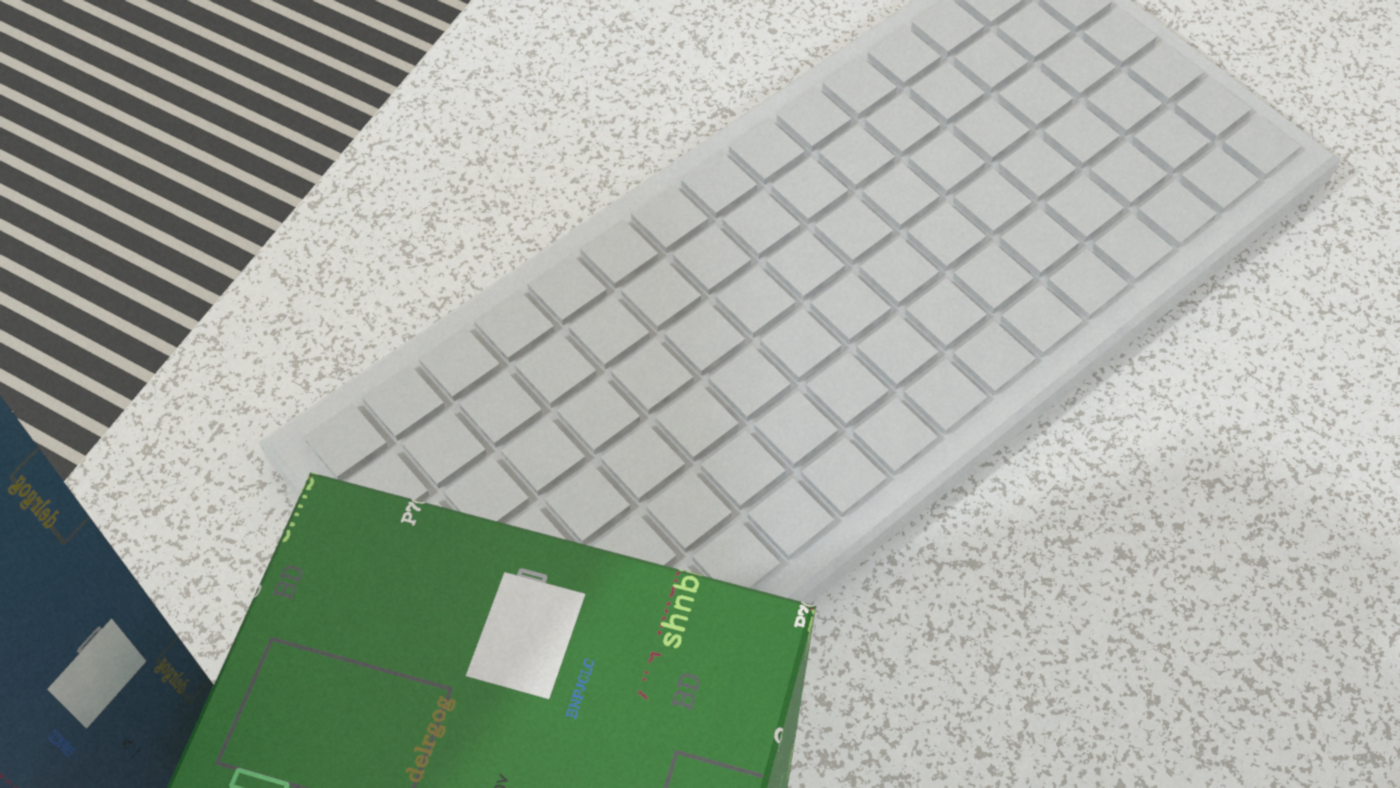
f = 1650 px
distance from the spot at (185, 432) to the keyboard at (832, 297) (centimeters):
18.6
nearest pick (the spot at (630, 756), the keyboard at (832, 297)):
spot at (630, 756)
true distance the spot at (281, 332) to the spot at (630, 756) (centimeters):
30.3
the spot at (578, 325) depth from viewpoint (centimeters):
46.3
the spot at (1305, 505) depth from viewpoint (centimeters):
45.4
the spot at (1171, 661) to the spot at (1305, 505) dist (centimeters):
6.3
